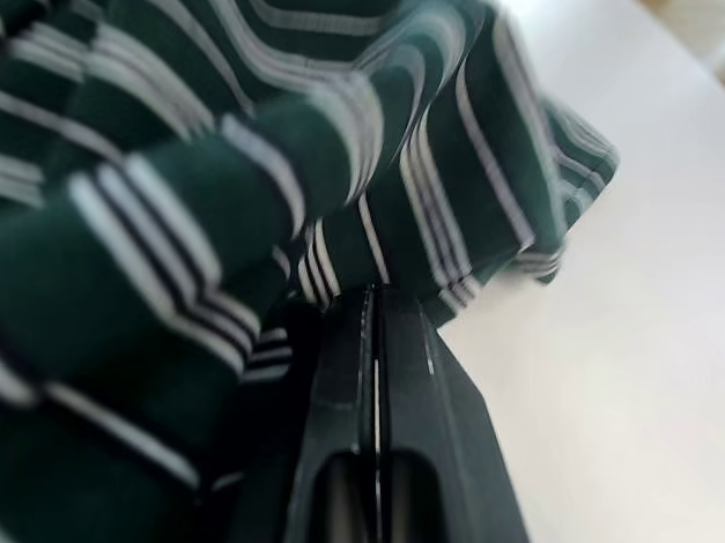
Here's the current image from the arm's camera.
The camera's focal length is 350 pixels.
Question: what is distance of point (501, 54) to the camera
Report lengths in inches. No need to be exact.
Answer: 3

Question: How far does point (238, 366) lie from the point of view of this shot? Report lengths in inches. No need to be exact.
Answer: 3

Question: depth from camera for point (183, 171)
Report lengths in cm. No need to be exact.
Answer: 6

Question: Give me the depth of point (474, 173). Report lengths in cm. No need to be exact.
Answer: 9

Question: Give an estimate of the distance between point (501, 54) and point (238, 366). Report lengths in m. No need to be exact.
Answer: 0.09

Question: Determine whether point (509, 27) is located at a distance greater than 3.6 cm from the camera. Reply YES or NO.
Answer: YES

